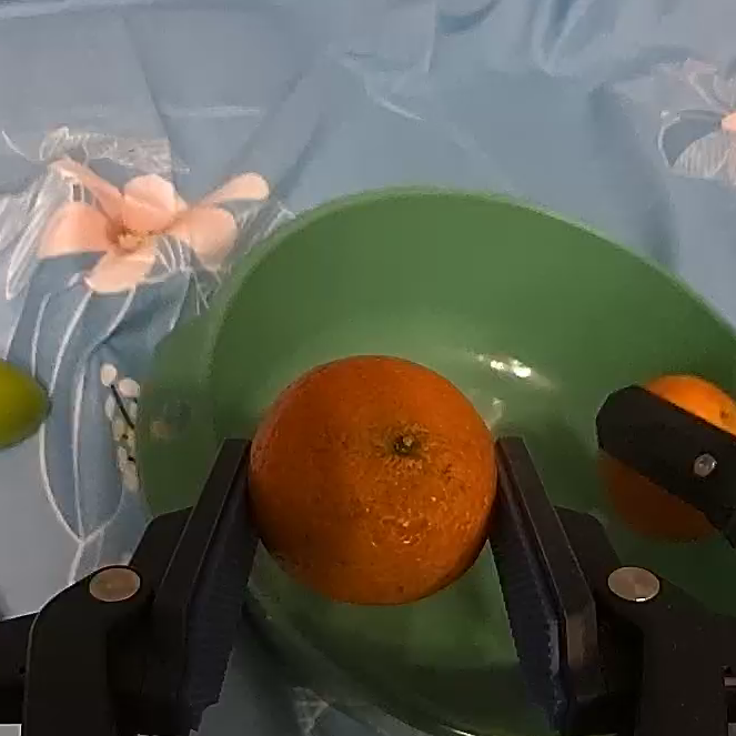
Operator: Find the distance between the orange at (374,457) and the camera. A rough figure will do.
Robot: It's 10 cm away.
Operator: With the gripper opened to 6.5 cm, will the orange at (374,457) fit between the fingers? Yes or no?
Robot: Yes.
